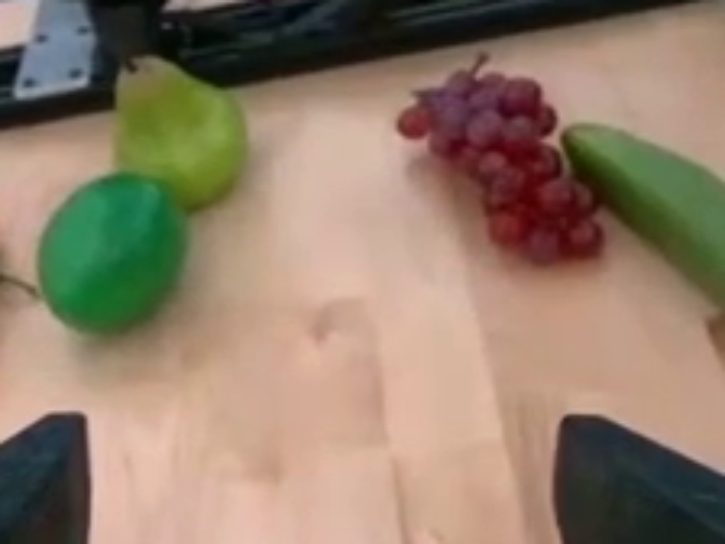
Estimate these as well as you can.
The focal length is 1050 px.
Q1. i need the depth for the surface at <76, 522>
A: 4.7 centimetres B: 9.4 centimetres
A1. B

Q2. Which one is deeper in the image, the surface at <1, 166> or the surface at <467, 238>?
A: the surface at <467, 238> B: the surface at <1, 166>
A2. B

Q3. Judging from the image, how far is the surface at <568, 296> from the surface at <76, 522>?
A: 78.6 centimetres B: 22.0 centimetres C: 41.6 centimetres
A3. C

